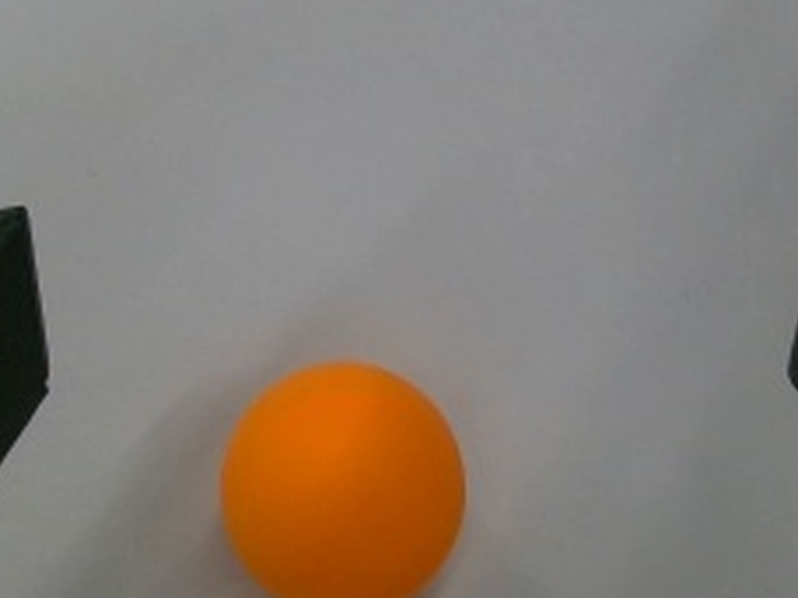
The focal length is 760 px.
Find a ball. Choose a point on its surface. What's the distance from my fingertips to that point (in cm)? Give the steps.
Where the fingertips would meet: at (405, 267), depth ≈ 11.2 cm
Ball: at (344, 487), depth ≈ 11.0 cm
Ahead = object depth - fingertip depth = 11.0 - 11.2 = -0.2 cm
Right of the fingertips ≈ -0.9 cm
Down from the fingertips ≈ 3.2 cm
Distance = √(ahead² + right² + down²) = √((-0.2)² + (-0.9)² + 3.2²) = 3.3 cm
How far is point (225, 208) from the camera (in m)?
0.172
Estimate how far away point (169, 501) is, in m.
0.138
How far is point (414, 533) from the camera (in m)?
0.112
